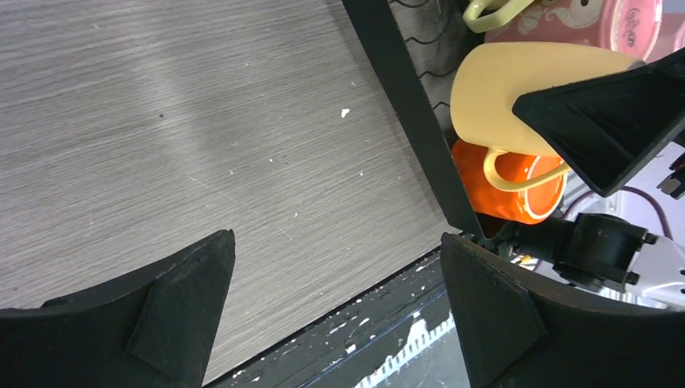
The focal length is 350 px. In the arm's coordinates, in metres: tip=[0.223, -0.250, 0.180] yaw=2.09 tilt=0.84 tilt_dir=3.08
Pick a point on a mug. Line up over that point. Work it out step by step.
Mug: pixel (612, 24)
Where the gripper would land: (234, 184)
Error right in the image ≈ 0.255 m
Error up in the image ≈ 0.125 m
Image right, in the arm's axes = (cos(yaw), sin(yaw)) = (cos(2.09), sin(2.09)) = (-0.496, 0.868)
Image up, in the arm's axes = (-sin(yaw), cos(yaw)) = (-0.868, -0.496)
Move = error right × image right + error up × image up = 0.255 × (-0.496, 0.868) + 0.125 × (-0.868, -0.496) = (-0.235, 0.159) m
Target = tip + move = (0.223, -0.250) + (-0.235, 0.159) = (-0.012, -0.091) m
Length of the move = √((-0.235)² + 0.159²) = 0.284 m
Lined up already (within 0.02 m)? 0.284 ≥ 0.02, so no
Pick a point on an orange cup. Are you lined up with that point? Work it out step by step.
Orange cup: pixel (527, 206)
Where the gripper would land: (234, 184)
Error right in the image ≈ 0.228 m
Error up in the image ≈ -0.023 m
Image right, in the arm's axes = (cos(yaw), sin(yaw)) = (cos(2.09), sin(2.09)) = (-0.496, 0.868)
Image up, in the arm's axes = (-sin(yaw), cos(yaw)) = (-0.868, -0.496)
Move = error right × image right + error up × image up = 0.228 × (-0.496, 0.868) + (-0.023) × (-0.868, -0.496) = (-0.093, 0.209) m
Target = tip + move = (0.223, -0.250) + (-0.093, 0.209) = (0.130, -0.041) m
Length of the move = √((-0.093)² + 0.209²) = 0.229 m
Lined up (within 0.02 m)? 0.229 ≥ 0.02, so no
